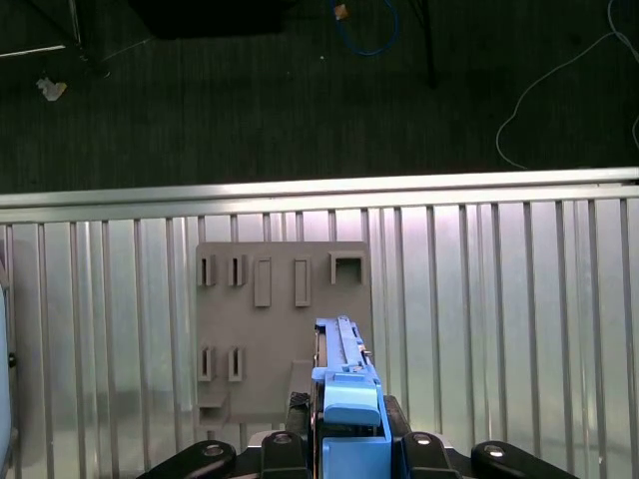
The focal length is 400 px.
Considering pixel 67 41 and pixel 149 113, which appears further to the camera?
pixel 149 113

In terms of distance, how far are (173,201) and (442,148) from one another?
104.9 cm

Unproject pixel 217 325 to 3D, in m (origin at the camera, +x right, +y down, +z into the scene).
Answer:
(-0.122, 0.097, 0.469)

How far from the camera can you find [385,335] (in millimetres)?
481

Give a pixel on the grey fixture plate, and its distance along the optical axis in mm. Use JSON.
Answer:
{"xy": [280, 329], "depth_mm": 468}

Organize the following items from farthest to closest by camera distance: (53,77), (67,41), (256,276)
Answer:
(53,77), (67,41), (256,276)

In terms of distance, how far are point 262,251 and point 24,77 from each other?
135.6 cm

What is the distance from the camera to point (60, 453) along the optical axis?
18.89 inches

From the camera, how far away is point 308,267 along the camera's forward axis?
1.513 ft

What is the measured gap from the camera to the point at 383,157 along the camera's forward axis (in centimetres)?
130.5

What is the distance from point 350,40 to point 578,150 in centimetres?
85.0

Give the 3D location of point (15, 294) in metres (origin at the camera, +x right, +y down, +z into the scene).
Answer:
(-0.374, 0.062, 0.480)

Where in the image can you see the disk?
[342,369]

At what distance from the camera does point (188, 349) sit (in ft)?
1.573

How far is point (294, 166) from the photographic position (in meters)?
1.303

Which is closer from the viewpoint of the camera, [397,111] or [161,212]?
[161,212]

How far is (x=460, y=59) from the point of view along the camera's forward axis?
51.60 inches

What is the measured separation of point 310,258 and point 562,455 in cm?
39.6

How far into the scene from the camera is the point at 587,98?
1.321 meters
